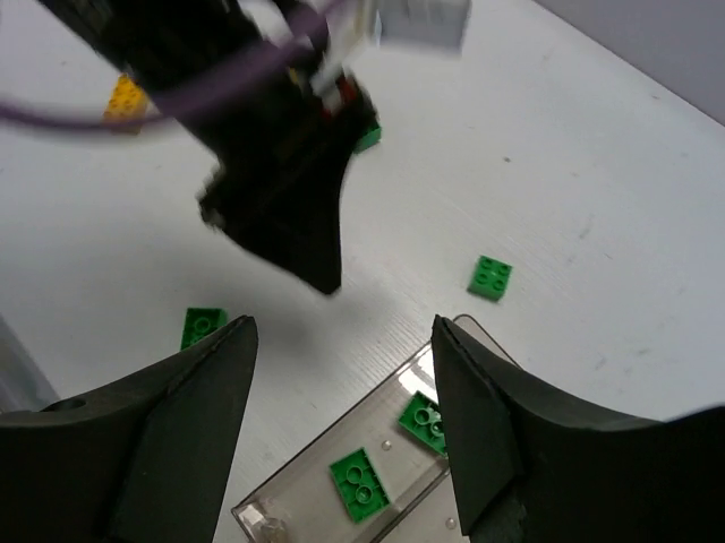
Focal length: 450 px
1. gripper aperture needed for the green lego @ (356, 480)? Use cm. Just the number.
3.1
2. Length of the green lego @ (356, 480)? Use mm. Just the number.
46
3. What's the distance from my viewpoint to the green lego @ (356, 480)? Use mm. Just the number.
347
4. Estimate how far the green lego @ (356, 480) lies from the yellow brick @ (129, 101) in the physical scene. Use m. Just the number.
0.453
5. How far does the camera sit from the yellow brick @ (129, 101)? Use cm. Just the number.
48.1
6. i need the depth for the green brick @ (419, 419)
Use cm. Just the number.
36.4
